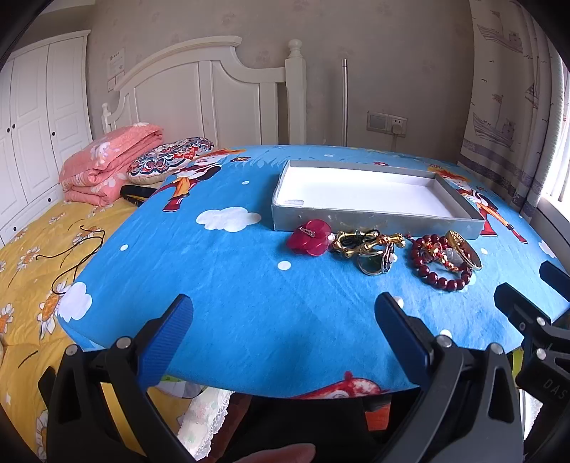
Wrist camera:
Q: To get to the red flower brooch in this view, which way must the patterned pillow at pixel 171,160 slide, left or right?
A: Right.
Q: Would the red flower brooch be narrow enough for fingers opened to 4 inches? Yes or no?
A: Yes.
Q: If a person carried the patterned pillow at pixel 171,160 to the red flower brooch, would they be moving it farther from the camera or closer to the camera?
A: Closer.
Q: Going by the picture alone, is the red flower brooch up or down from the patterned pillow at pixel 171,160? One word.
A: Down.
